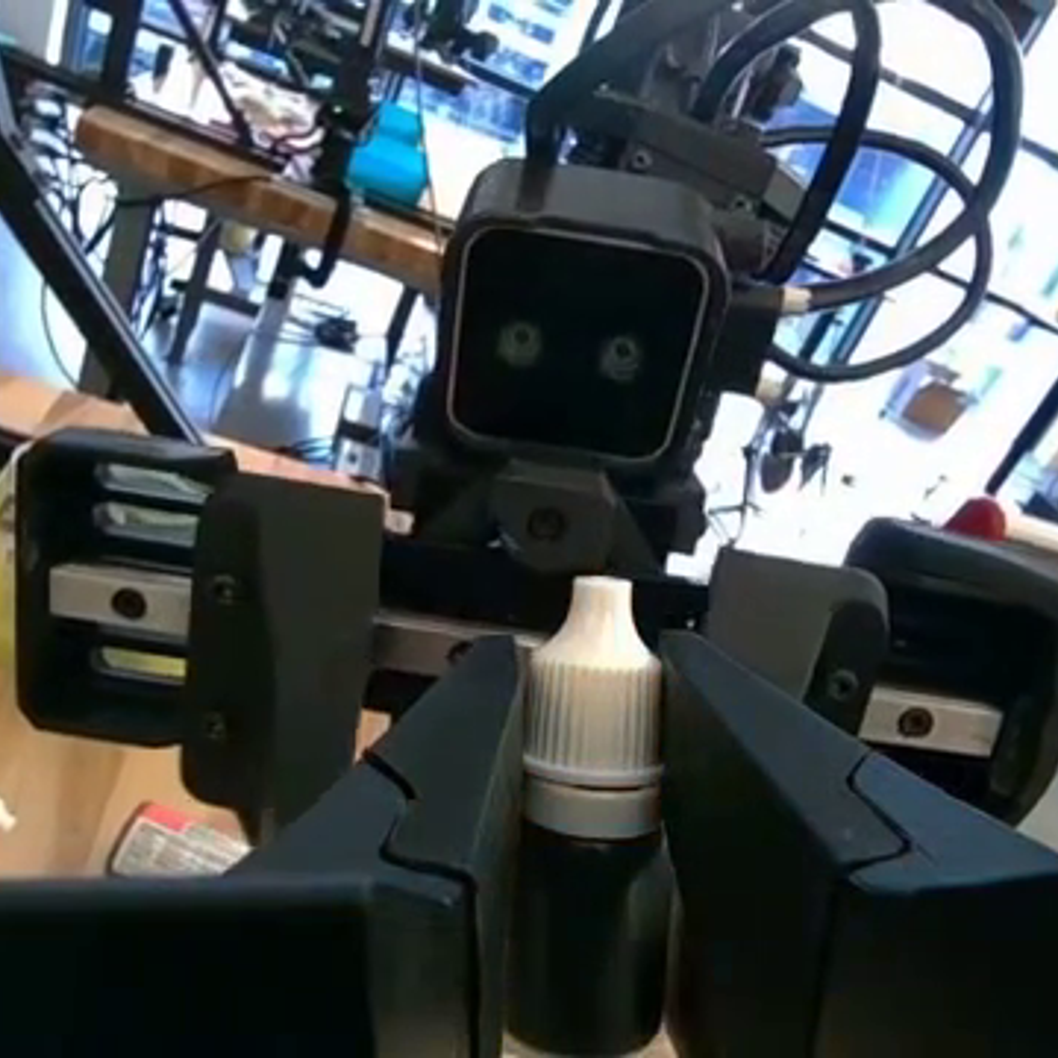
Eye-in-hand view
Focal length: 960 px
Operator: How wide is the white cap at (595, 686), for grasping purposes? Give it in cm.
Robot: 1.3 centimeters
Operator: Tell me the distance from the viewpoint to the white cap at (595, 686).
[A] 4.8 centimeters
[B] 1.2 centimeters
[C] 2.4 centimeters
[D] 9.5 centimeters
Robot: D
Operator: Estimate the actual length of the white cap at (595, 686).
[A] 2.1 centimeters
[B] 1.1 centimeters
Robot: A
